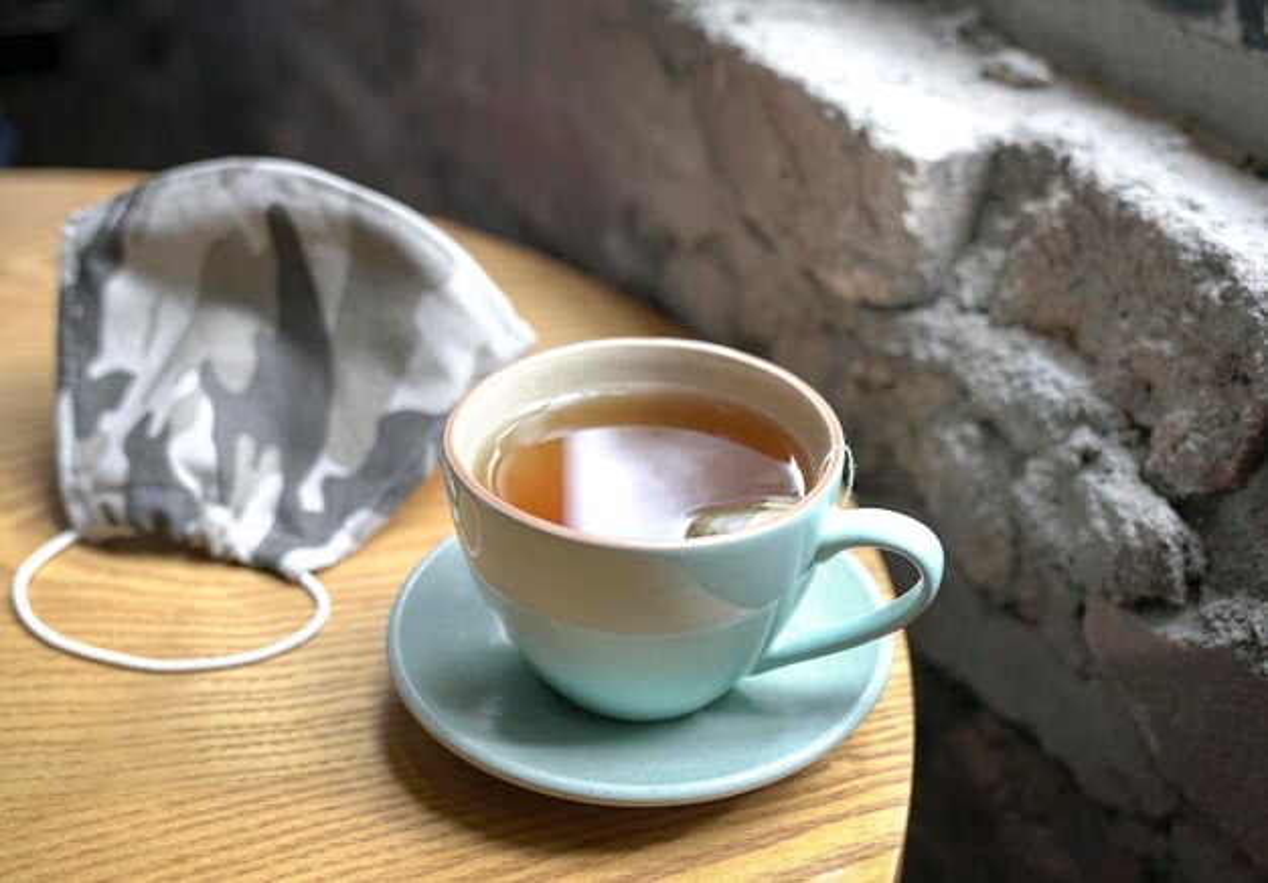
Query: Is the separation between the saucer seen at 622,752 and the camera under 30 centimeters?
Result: No.
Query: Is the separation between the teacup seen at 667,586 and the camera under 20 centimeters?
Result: No.
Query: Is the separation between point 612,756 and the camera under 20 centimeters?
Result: No.
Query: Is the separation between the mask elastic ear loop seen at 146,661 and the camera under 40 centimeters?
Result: No.
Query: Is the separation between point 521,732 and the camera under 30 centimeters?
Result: No.
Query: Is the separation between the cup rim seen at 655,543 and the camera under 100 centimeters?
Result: Yes.
